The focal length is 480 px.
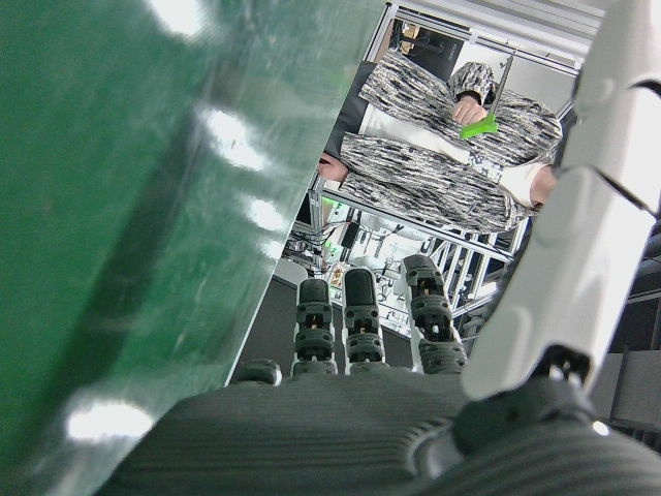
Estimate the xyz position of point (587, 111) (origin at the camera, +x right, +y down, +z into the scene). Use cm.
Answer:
(5.0, -2.7, 9.3)

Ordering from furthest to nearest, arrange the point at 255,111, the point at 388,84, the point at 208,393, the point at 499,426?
the point at 388,84, the point at 255,111, the point at 208,393, the point at 499,426

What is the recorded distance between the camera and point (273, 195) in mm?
235

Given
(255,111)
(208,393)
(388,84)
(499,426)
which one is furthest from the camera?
(388,84)

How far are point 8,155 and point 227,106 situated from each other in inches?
2.83

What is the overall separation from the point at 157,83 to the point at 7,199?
0.04 m

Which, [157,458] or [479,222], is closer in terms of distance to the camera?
[157,458]

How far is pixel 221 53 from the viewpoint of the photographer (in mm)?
115

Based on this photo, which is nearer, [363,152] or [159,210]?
[159,210]

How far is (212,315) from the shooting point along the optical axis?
0.677ft

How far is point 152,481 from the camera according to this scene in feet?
0.30

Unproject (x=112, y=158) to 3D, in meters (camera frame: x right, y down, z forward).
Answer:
(-0.041, -0.017, 0.089)

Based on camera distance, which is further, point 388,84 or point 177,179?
point 388,84

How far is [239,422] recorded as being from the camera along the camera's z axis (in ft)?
0.31

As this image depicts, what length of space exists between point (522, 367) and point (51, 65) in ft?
0.29

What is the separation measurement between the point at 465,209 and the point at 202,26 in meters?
1.53

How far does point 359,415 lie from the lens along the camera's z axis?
0.311ft

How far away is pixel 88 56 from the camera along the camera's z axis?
0.07 metres

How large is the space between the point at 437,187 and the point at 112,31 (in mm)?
1517

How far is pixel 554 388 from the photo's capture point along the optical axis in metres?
0.08

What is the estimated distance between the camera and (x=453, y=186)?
5.007 feet

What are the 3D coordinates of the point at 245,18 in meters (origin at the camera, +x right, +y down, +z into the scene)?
(-0.022, -0.058, 0.120)
